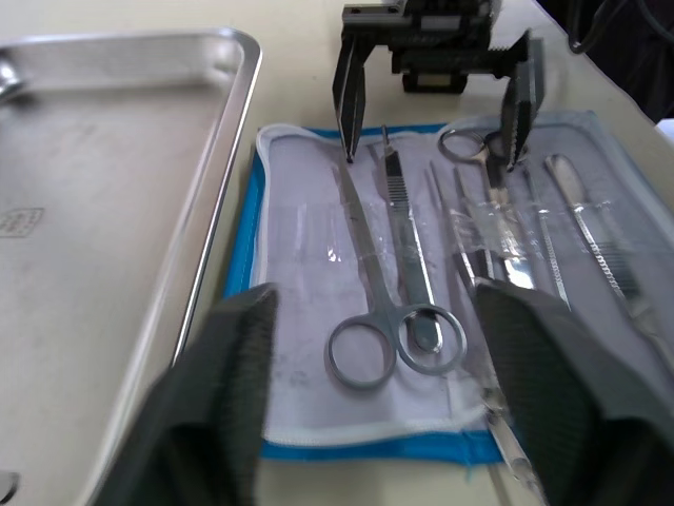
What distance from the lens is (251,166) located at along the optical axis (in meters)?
0.23

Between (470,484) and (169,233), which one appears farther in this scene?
(169,233)

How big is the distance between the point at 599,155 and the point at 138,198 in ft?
0.80

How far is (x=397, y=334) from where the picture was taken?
15.3 cm

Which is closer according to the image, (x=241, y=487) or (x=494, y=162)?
(x=241, y=487)

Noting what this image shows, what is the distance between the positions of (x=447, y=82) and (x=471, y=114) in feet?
0.08

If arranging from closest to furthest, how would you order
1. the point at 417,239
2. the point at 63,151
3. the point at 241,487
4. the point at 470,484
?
the point at 241,487 → the point at 470,484 → the point at 417,239 → the point at 63,151

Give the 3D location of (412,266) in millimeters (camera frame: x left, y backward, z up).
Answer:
(-31, -175, -6)

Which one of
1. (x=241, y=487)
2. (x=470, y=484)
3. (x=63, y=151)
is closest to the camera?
(x=241, y=487)

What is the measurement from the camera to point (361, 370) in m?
0.15

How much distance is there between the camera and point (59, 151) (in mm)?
259

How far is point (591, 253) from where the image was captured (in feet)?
0.57

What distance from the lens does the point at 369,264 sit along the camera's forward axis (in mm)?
179

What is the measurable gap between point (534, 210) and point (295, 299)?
0.12 m

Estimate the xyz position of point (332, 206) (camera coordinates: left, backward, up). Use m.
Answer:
(0.003, -0.203, 0.023)

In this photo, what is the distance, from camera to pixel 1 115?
293 millimetres

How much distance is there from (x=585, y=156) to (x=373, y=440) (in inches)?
6.97

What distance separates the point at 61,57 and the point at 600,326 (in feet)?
1.16

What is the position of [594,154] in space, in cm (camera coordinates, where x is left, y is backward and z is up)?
(-13.2, -21.1, 5.0)

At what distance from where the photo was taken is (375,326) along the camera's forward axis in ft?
0.51

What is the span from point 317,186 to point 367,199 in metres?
0.03

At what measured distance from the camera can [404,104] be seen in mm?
255

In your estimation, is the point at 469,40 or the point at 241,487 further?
the point at 469,40
